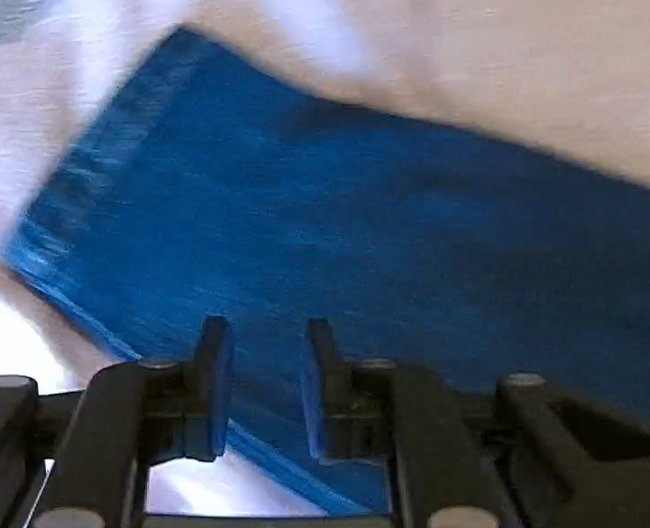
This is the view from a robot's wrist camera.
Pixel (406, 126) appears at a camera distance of 261 mm.
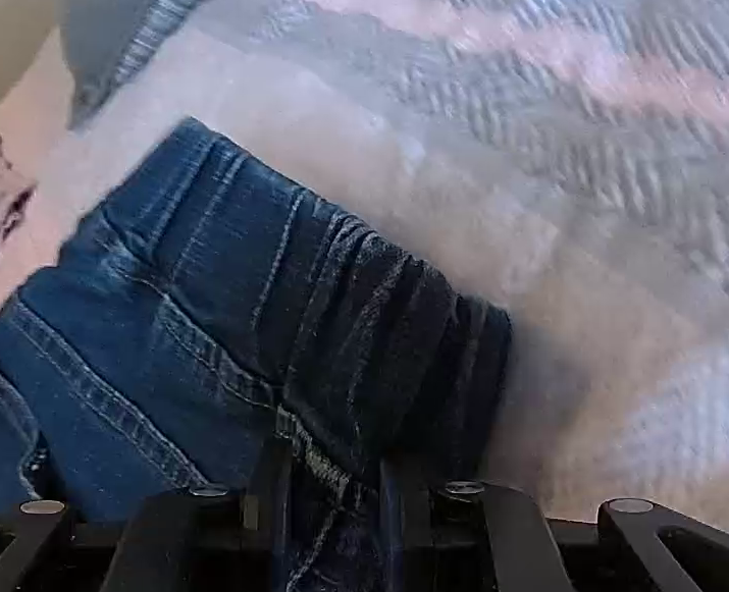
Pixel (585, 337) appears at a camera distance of 175 mm.
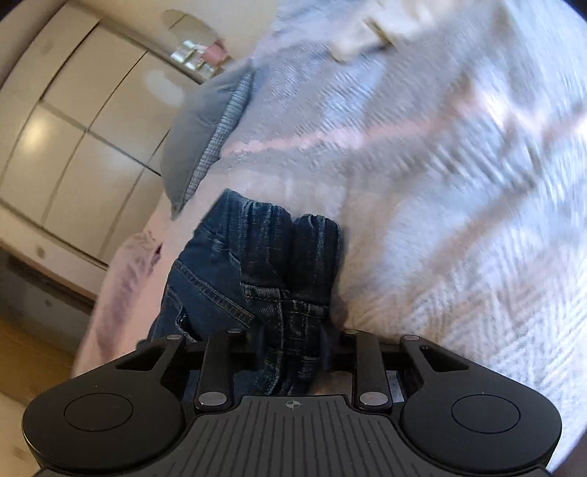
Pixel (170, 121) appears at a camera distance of 1860 mm.
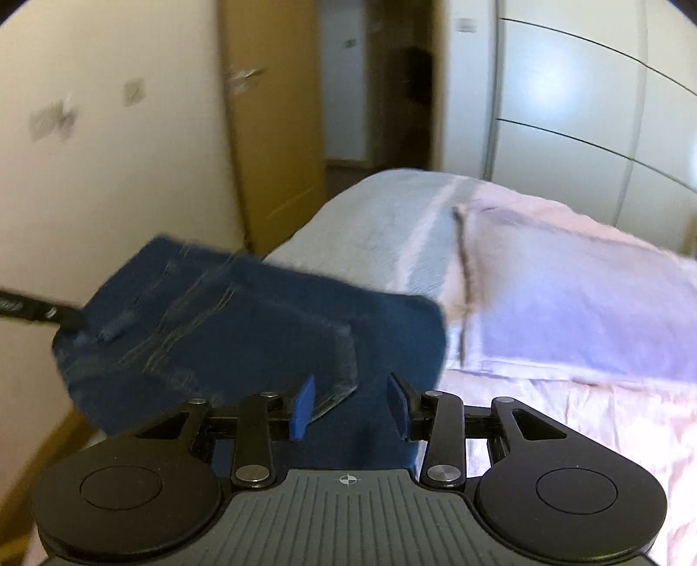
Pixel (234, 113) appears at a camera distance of 1243 mm.
